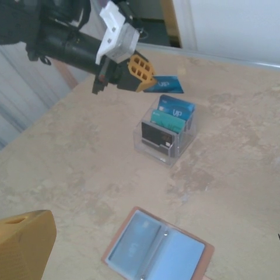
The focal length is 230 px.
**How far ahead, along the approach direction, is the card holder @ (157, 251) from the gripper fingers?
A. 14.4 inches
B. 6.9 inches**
B. 6.9 inches

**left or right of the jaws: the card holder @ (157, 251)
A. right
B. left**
B. left

